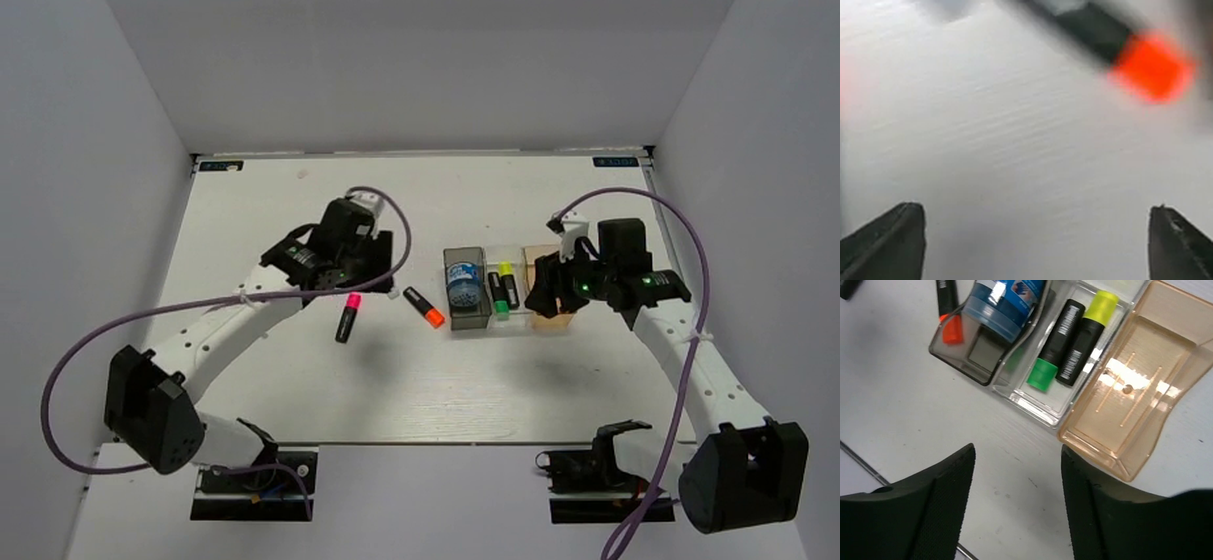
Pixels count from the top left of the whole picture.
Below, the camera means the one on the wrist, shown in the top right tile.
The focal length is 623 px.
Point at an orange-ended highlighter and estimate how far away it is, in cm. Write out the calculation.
Position in the image: (1085, 24)
Edge pixels: (1078, 48), (1111, 2)
Span in pixels = √((1111 − 1078)² + (48 − 2)²) = 57 px
Real span ≈ 2.7 cm
Distance from the camera = focal length × real span ÷ span in pixels = 623 × 2.7 ÷ 57 = 29.5 cm
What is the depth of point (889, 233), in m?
0.121
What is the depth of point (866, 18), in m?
0.286
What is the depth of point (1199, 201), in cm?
34.1
